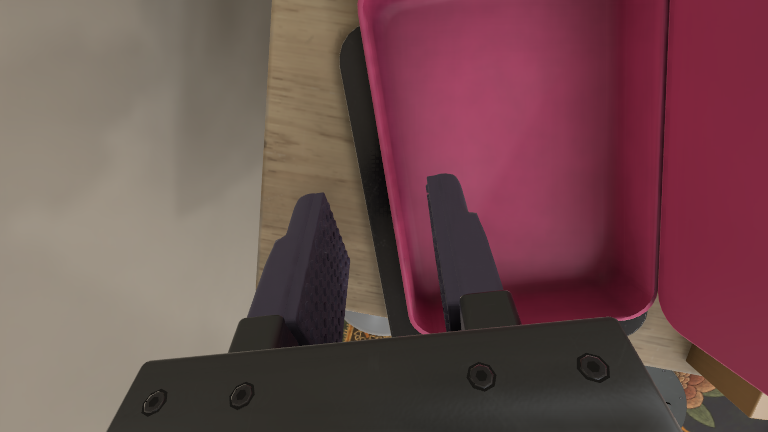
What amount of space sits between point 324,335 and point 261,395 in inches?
1.45

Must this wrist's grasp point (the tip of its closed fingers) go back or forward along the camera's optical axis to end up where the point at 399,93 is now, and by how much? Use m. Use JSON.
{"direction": "forward", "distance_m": 0.065}

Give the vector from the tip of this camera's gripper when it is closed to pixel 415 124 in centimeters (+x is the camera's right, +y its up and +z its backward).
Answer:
(1.8, 5.6, -6.8)

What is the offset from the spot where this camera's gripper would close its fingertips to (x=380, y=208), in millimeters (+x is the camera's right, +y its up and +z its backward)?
(-2, 7, -87)

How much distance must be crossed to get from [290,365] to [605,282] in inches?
8.37

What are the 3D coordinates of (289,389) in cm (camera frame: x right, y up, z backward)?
(-1.7, -3.1, -6.2)

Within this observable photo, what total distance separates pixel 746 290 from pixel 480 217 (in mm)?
116

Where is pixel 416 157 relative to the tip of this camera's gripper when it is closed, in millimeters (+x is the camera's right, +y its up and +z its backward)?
(19, 38, -73)

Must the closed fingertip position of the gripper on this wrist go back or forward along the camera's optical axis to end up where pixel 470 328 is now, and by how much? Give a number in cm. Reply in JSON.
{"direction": "back", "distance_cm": 6.1}

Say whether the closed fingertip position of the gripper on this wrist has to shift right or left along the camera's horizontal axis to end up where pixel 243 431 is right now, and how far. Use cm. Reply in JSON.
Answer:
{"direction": "left", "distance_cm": 2.4}

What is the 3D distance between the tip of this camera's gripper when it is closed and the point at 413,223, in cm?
8.7

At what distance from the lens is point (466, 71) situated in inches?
7.48

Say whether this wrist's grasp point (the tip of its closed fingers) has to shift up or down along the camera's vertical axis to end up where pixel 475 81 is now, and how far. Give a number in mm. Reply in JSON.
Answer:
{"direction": "up", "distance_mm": 77}

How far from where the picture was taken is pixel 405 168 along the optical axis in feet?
0.679

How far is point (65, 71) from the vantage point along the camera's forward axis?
0.699 ft

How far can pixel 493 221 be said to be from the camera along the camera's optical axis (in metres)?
0.211

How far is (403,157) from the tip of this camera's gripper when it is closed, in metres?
0.084

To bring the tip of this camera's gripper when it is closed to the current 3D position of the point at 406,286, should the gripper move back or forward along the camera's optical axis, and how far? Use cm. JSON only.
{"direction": "forward", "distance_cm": 5.6}

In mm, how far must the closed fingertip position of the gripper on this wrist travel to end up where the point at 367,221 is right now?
110

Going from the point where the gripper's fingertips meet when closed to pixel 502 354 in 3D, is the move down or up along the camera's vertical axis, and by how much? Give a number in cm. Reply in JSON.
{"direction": "down", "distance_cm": 2.1}
